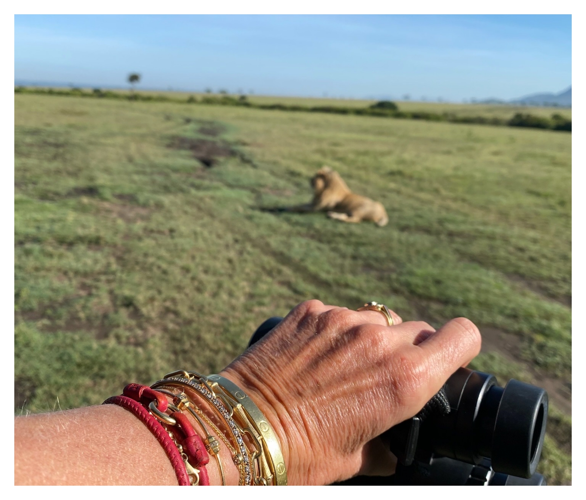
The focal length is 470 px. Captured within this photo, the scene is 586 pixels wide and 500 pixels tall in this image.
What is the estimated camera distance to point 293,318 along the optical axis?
4.01ft

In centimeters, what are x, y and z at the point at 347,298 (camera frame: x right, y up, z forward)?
(59, -52, 515)

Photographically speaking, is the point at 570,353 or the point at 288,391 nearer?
the point at 288,391

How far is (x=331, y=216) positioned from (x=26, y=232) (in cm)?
478

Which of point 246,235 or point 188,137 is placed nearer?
point 246,235

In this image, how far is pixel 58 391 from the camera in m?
3.24

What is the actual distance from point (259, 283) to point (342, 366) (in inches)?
169

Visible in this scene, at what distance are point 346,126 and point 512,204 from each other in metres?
17.9

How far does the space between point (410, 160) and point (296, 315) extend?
1464 cm

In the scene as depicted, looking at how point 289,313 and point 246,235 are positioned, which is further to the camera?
point 246,235

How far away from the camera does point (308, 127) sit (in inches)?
973

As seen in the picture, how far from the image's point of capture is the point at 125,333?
4.02 m

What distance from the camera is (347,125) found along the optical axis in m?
27.3

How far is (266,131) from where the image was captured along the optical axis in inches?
823

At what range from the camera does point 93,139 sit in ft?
47.6

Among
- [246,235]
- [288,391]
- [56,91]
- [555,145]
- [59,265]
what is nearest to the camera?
[288,391]

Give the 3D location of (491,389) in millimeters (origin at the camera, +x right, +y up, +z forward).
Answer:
(464, -327, 1104)

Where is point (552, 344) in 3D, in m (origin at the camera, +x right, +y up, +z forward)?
(2.43, -0.89, 4.43)

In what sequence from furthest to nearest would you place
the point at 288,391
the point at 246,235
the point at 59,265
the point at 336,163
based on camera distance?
the point at 336,163 > the point at 246,235 > the point at 59,265 > the point at 288,391

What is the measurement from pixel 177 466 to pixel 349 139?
20536 millimetres

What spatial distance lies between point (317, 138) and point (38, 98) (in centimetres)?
1643

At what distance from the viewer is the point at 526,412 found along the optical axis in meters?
1.04

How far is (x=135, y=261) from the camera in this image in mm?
5648
